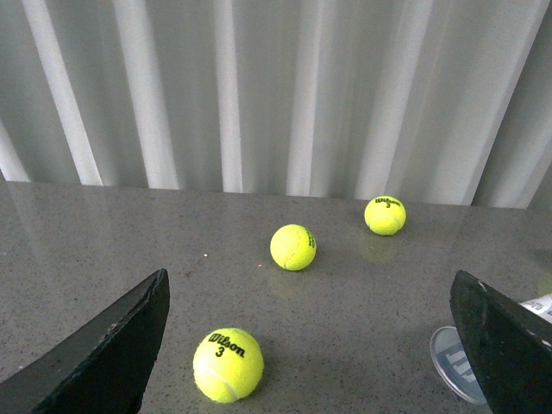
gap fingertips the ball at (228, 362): 9.5 inches
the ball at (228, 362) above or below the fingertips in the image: below
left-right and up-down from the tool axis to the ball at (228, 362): left 2.0 inches; down 8.0 inches
